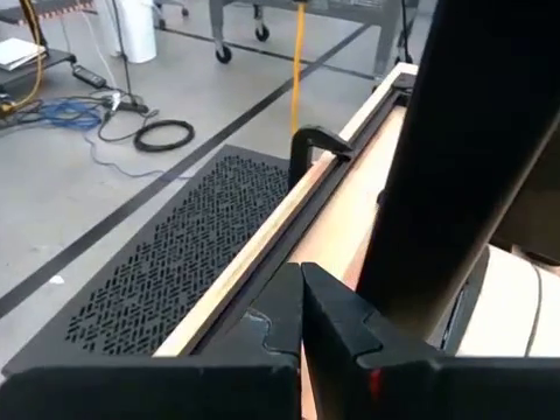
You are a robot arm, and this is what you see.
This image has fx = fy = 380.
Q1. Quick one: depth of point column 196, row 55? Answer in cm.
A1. Approximately 267.1 cm.

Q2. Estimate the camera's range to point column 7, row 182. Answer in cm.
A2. Around 159.5 cm.

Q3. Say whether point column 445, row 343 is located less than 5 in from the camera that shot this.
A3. No.

